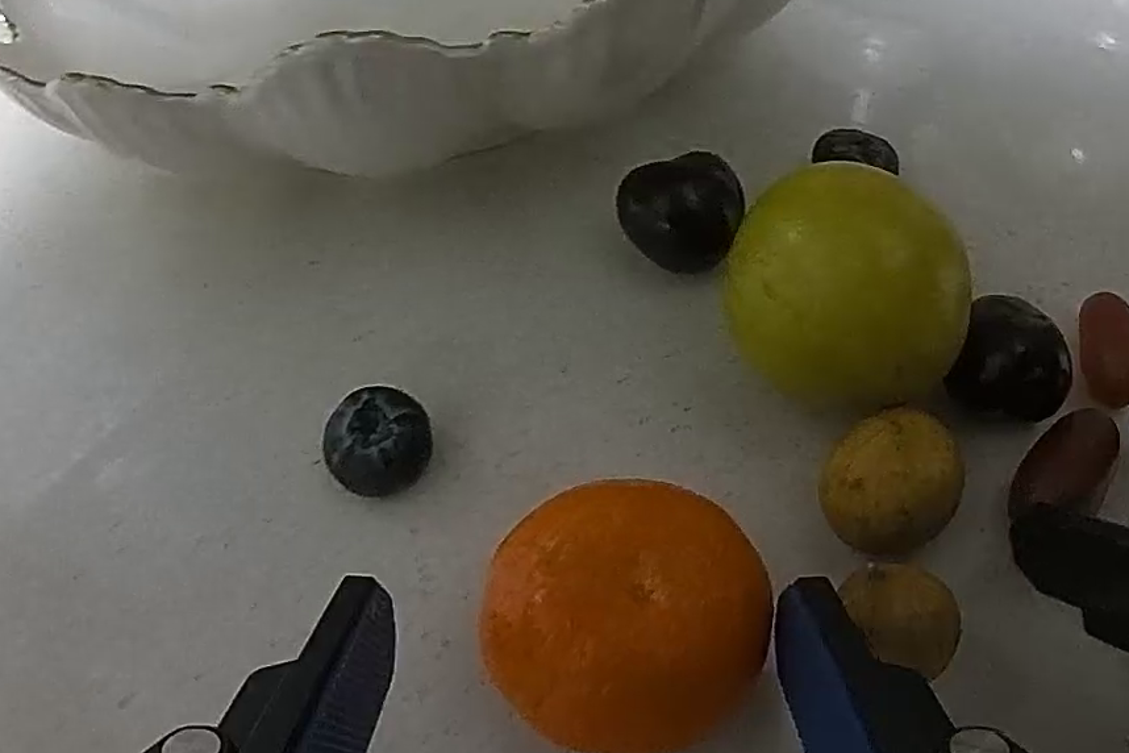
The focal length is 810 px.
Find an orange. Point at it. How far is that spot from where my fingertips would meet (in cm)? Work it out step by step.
Where the fingertips would meet: at (582, 596), depth ≈ 13.1 cm
Orange: at (627, 598), depth ≈ 11.0 cm
Ahead = object depth - fingertip depth = 11.0 - 13.1 = -2.1 cm
Right of the fingertips ≈ 0.6 cm
Down from the fingertips ≈ -0.5 cm
Distance = √(ahead² + right² + down²) = √((-2.1)² + 0.6² + (-0.5)²) = 2.2 cm
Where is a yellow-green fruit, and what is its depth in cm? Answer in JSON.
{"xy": [845, 271], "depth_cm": 13.3}
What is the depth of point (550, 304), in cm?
18.5
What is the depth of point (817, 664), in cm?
9.7
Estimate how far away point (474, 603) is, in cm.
14.6
